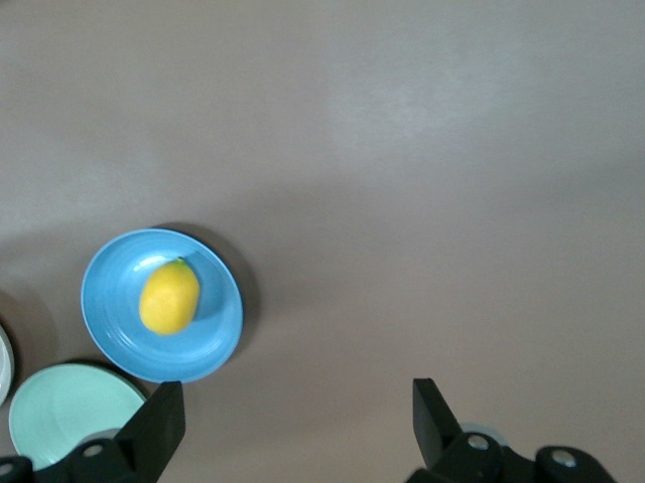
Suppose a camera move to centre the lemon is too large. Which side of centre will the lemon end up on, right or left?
Right.
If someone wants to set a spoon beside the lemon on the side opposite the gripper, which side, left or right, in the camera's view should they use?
Left.
